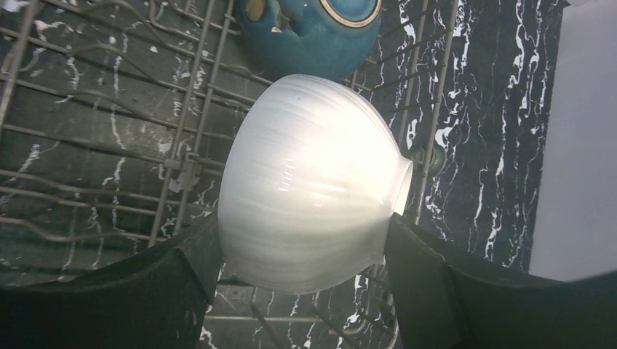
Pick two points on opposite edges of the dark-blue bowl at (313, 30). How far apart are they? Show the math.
True size ≈ 10.6 cm
Edge pixels: (244, 41), (375, 41)
Size in pixels = 375 - 244 = 131 px
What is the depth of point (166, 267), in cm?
8.5
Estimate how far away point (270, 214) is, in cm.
11.7
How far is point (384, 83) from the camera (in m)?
0.342
